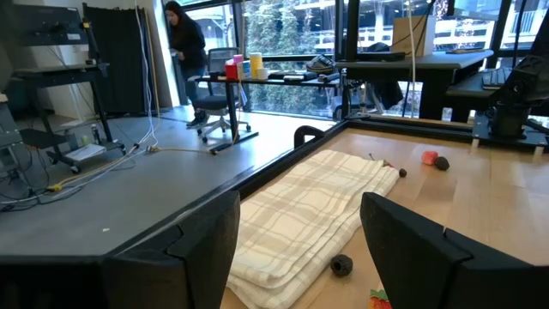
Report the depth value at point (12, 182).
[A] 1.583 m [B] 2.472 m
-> B
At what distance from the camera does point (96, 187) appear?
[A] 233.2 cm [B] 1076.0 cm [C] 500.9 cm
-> A
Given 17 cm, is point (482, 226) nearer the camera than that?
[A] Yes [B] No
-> B
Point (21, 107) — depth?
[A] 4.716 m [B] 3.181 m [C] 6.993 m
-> B
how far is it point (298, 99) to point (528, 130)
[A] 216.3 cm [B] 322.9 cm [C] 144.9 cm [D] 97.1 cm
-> B
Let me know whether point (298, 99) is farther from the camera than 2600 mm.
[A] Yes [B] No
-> A
